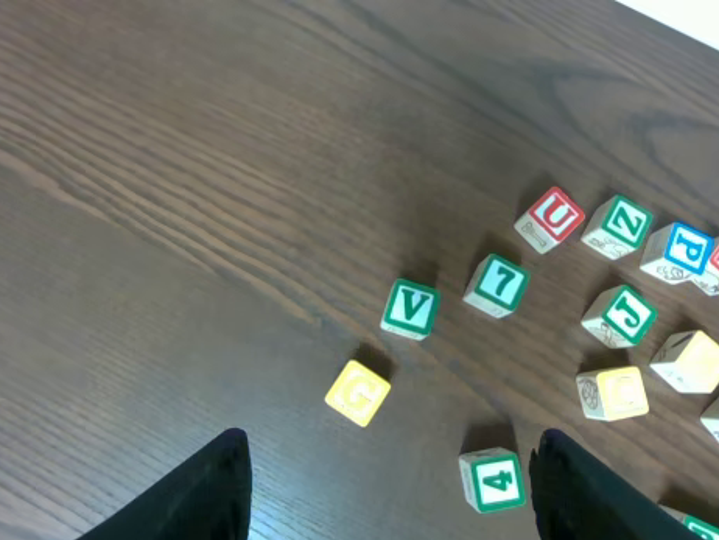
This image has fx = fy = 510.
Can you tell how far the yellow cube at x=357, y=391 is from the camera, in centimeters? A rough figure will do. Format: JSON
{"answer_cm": 30}
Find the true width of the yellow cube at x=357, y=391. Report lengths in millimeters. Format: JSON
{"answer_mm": 32}
